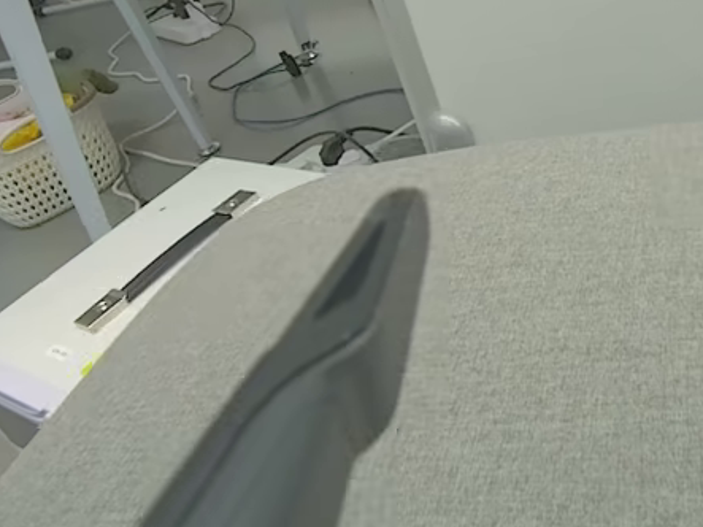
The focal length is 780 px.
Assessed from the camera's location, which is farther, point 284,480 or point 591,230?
point 591,230

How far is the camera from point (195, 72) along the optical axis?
5.676 ft

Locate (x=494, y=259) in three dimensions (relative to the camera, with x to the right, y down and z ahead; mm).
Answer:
(56, -1, 309)

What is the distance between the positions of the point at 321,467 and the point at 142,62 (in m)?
1.905

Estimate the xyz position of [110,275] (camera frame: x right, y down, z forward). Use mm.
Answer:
(-220, 7, 809)

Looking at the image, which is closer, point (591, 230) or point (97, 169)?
point (591, 230)

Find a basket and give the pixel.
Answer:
(35, 162)

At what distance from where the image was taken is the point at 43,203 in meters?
1.331

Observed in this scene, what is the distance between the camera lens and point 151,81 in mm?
1717

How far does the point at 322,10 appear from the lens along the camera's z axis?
1.799 metres

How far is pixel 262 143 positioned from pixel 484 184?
3.331ft

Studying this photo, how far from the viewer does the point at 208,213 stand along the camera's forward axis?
2.768ft

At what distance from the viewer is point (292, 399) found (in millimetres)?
79

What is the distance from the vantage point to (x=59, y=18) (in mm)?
2437

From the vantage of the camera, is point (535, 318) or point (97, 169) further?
point (97, 169)

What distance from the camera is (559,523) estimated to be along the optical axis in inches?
8.26

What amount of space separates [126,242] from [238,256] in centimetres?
47.3

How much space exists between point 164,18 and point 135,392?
180.0 cm
